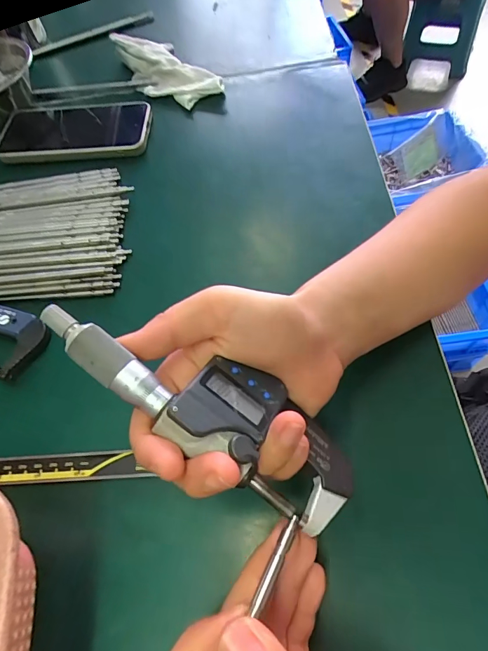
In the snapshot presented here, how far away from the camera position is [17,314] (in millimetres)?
295

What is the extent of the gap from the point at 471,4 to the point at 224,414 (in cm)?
204.3

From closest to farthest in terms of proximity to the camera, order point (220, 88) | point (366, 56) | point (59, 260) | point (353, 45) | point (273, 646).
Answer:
point (273, 646) → point (59, 260) → point (220, 88) → point (353, 45) → point (366, 56)

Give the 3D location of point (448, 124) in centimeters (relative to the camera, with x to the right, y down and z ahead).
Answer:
(52.3, -51.4, 100.7)

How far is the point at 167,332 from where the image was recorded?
18.6 centimetres

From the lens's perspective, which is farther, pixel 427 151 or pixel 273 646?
pixel 427 151

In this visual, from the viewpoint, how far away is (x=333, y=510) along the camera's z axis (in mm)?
179

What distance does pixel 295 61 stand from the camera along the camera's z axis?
16.93 inches

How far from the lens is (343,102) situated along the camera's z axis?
1.241 feet

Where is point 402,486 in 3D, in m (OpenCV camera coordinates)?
(0.102, 0.103, 0.253)

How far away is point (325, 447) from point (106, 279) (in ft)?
0.692

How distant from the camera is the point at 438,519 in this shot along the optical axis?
0.240 metres

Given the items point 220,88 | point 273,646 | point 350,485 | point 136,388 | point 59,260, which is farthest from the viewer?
point 220,88

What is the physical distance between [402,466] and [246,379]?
5.52 inches

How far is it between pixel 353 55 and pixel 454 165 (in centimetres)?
85.6

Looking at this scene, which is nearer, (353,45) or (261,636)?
(261,636)

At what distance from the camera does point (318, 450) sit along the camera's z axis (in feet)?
0.642

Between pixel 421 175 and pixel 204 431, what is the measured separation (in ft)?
3.590

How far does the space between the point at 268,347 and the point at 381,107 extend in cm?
174.4

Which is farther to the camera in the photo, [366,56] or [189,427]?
[366,56]

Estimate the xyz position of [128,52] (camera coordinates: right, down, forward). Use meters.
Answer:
(-0.128, -0.302, 0.435)

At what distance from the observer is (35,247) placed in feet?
1.049

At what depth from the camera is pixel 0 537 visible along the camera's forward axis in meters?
0.165
